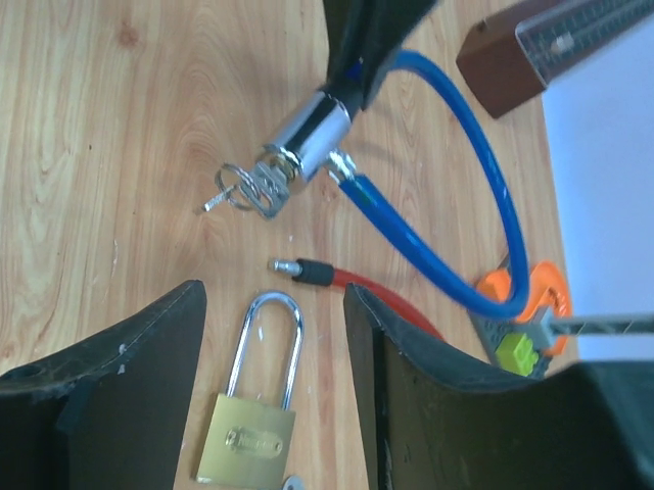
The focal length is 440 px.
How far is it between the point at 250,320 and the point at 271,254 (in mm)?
48

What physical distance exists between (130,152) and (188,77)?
0.07 metres

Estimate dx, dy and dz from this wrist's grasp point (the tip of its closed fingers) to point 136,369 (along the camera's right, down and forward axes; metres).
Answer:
(-0.021, 0.009, -0.061)

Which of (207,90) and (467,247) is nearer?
(207,90)

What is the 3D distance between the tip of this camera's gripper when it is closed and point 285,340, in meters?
0.15

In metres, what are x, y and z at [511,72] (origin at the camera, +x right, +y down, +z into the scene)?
(0.204, -0.191, 0.500)

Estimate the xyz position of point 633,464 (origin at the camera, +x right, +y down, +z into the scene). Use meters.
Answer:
(0.021, 0.015, 0.032)

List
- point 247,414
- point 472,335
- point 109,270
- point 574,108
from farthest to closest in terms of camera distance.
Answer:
point 574,108, point 472,335, point 247,414, point 109,270

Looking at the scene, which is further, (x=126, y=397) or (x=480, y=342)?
(x=480, y=342)

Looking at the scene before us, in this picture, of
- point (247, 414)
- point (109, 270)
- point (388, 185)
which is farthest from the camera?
point (388, 185)

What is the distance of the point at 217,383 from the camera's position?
252 mm

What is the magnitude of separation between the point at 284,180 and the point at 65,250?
125 millimetres

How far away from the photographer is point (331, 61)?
7.64 inches

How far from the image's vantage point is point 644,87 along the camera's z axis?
608mm

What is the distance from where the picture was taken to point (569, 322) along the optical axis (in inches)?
17.52

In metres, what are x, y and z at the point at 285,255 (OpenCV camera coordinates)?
(-0.029, 0.007, 0.302)

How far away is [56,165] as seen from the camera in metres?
0.21

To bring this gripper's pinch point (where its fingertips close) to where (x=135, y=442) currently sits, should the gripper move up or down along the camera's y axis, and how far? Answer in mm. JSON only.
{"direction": "down", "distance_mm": 24}

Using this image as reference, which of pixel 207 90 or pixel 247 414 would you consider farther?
pixel 207 90

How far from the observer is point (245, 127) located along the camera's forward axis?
0.978ft

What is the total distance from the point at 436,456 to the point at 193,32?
0.30 metres

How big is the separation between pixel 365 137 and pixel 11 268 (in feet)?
0.92

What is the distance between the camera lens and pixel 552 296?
511 millimetres

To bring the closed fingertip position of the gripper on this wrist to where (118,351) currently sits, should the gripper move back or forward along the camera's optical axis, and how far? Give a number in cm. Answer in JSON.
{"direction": "back", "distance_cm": 6.2}

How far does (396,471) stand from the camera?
0.09m

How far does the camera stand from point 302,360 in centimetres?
29.6

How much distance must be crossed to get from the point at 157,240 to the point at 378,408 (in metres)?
0.18
